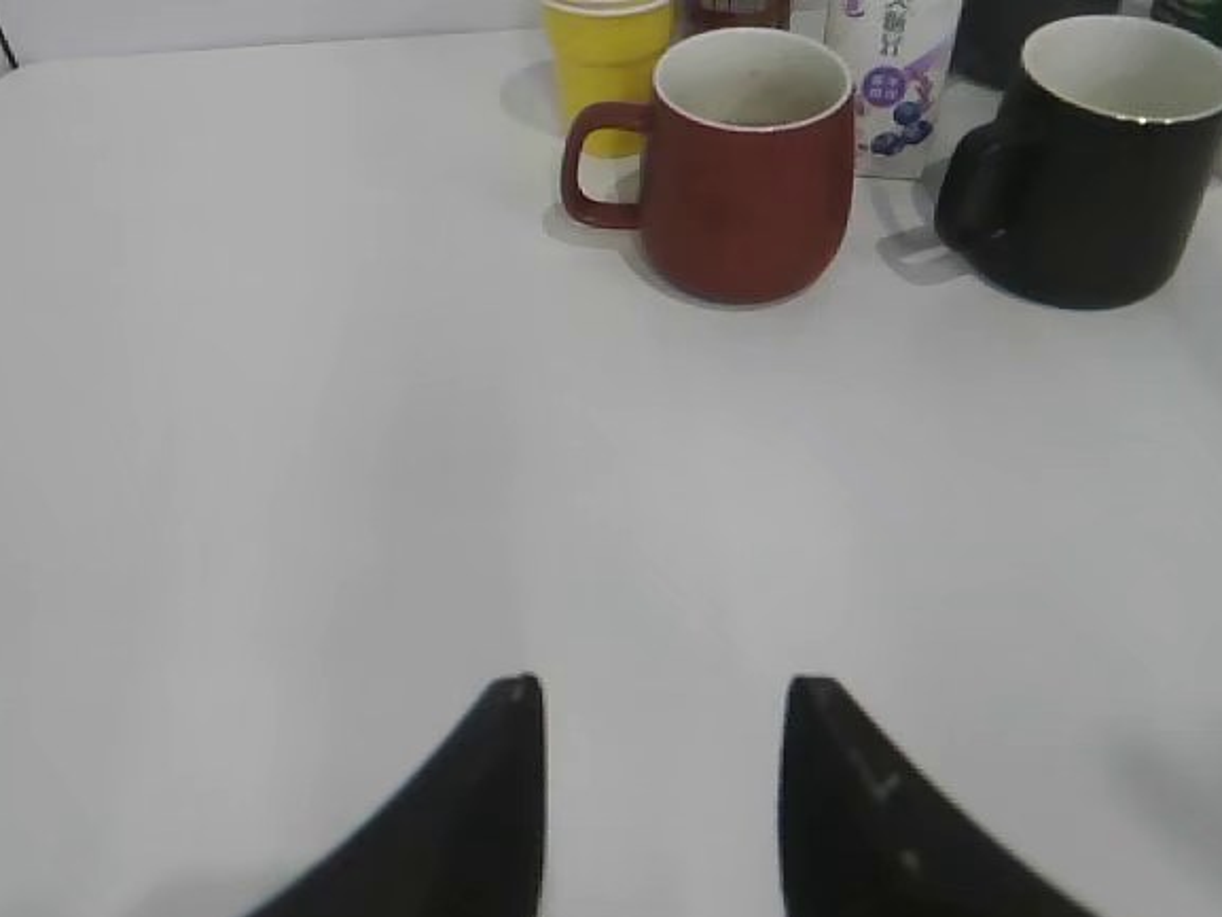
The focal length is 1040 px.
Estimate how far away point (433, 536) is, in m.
0.356
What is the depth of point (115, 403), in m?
0.401
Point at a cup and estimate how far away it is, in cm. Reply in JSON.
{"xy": [742, 212], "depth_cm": 39.8}
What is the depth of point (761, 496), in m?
0.366
